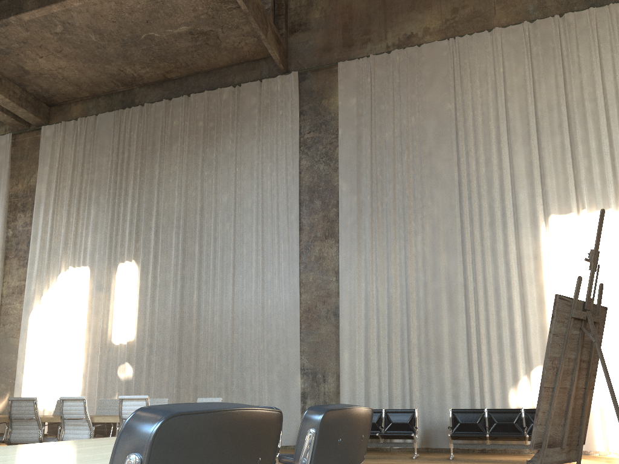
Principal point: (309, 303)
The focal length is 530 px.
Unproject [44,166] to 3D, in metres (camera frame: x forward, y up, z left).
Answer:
(14.67, 3.79, 7.32)

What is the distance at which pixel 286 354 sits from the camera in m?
11.4

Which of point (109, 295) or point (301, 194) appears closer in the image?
point (301, 194)

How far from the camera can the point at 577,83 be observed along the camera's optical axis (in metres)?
10.5

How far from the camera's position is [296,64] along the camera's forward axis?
42.1 feet

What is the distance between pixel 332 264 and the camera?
11.6 meters

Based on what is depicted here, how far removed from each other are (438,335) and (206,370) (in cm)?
515

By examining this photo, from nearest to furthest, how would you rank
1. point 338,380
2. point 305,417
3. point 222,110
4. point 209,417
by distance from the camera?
1. point 209,417
2. point 305,417
3. point 338,380
4. point 222,110

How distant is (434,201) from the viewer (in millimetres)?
10936

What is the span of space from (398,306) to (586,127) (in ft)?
16.3

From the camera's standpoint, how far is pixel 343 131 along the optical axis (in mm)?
11912

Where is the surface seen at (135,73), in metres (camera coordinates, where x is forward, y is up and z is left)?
(13.72, 5.95, 4.49)

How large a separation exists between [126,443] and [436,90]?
39.0ft

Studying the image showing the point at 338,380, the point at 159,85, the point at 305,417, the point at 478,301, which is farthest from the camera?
the point at 159,85

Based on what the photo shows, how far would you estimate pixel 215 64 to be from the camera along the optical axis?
43.9 feet

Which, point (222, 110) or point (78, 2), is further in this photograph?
point (222, 110)

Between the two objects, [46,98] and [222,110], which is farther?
[46,98]

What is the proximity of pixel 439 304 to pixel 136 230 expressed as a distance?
7.61m

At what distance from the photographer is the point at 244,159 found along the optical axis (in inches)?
497

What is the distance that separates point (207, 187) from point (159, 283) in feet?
8.41

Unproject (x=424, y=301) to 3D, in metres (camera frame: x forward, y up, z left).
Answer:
(10.67, 0.05, -2.30)

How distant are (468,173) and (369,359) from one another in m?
4.30

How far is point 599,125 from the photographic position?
33.3ft
